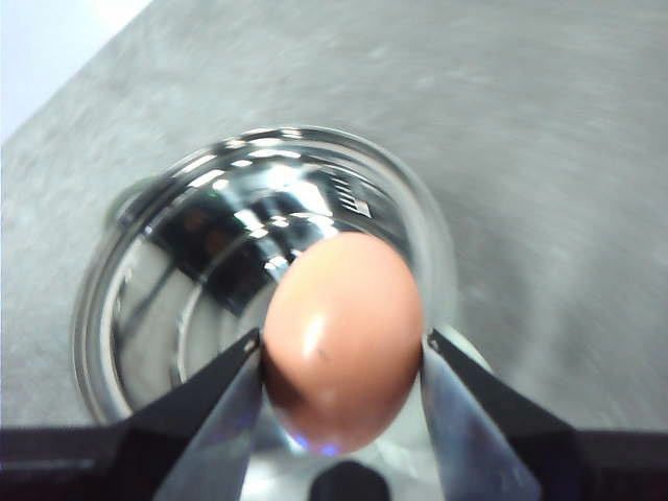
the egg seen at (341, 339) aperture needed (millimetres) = 40
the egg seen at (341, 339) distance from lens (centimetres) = 10.6
